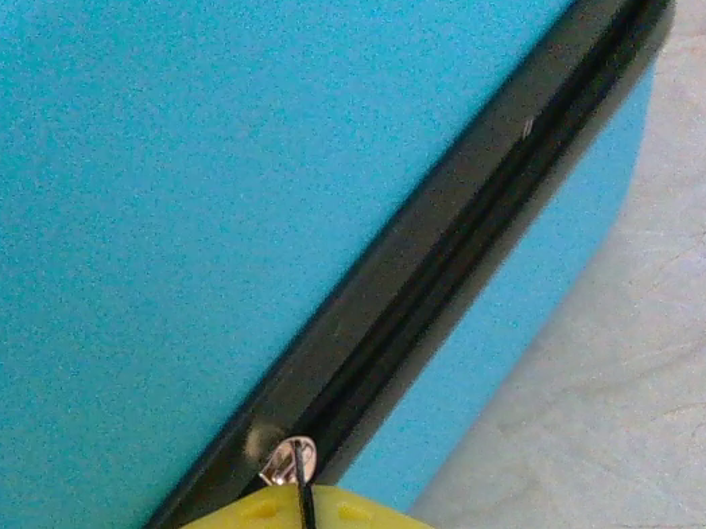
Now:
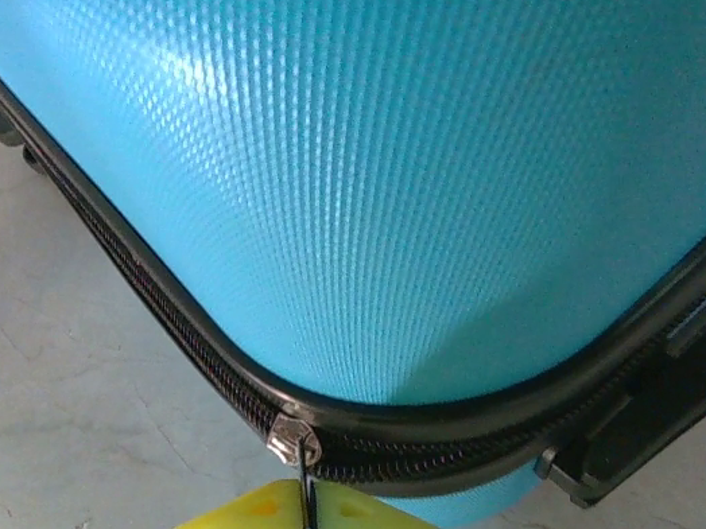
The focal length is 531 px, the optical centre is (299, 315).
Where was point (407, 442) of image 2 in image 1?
moved
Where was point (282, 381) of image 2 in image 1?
moved
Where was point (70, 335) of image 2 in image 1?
out of view
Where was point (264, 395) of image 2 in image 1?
moved
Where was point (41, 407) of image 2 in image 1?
out of view
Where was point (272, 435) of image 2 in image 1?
moved
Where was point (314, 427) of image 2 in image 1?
moved
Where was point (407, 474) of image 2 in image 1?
moved
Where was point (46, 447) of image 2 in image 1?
out of view
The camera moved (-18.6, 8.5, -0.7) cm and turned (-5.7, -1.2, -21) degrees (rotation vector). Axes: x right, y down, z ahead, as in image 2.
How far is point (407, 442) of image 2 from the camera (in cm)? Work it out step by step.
Same point in image 1: it moved, so can't triangulate
Depth by eye ≈ 10.2 cm
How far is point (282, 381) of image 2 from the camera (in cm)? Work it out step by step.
Same point in image 1: it moved, so can't triangulate
Depth by eye ≈ 10.2 cm
